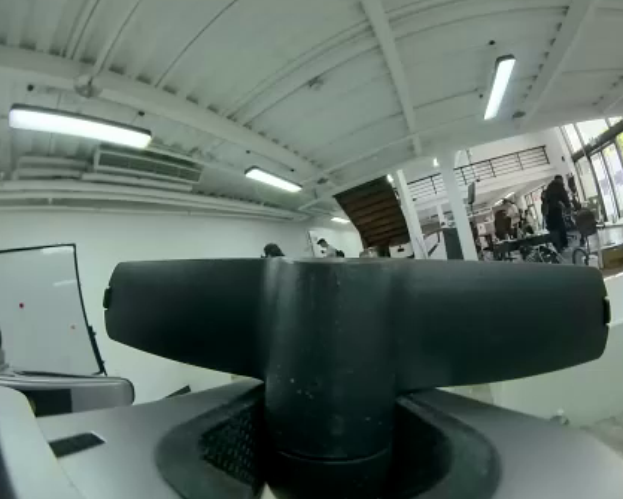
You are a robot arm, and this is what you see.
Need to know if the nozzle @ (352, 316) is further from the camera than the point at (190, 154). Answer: No
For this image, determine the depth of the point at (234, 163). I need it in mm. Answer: Seen from the camera, the point at (234, 163) lies at a depth of 3025 millimeters.
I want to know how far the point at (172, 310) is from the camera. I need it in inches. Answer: The z-distance from the camera to the point at (172, 310) is 4.1 inches.
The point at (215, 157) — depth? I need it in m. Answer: From where the picture was taken, the point at (215, 157) is about 2.775 meters away.
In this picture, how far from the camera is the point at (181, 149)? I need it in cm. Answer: The depth of the point at (181, 149) is 240.8 centimeters.
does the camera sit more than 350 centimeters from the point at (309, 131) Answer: No
